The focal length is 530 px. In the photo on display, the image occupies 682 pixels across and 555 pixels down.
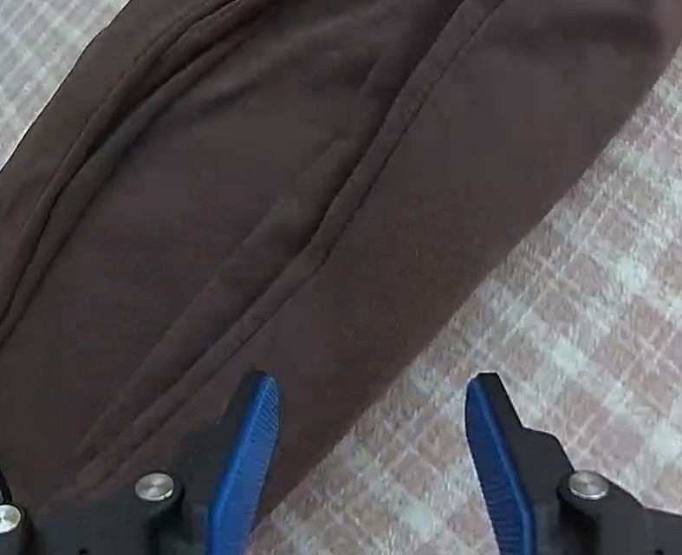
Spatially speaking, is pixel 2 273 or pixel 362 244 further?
pixel 2 273

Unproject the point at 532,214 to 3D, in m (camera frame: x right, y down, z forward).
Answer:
(0.067, -0.022, 0.179)

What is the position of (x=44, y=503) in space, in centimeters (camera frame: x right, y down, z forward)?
(-14.8, 11.3, 21.8)

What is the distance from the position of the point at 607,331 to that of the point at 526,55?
10.4cm

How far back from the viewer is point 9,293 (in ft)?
0.836

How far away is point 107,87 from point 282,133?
4.29 inches

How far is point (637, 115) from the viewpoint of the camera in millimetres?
182

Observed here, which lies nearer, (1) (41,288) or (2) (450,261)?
(2) (450,261)

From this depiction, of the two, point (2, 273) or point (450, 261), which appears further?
point (2, 273)

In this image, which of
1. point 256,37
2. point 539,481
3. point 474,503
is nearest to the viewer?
point 539,481

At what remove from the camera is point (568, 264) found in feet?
0.585

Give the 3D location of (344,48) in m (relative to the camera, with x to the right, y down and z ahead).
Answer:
(0.001, -0.107, 0.233)

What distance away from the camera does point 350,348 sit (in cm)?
18.5

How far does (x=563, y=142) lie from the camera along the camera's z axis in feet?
0.574

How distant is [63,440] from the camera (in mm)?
226

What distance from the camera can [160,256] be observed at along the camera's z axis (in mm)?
235

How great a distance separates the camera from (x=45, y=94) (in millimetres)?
320

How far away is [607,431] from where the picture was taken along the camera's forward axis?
6.25 inches

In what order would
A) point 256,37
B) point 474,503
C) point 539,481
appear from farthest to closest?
point 256,37
point 474,503
point 539,481

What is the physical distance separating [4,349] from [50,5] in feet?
0.985

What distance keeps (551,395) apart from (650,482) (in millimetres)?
49

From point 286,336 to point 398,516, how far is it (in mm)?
77

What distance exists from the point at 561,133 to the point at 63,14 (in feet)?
1.271
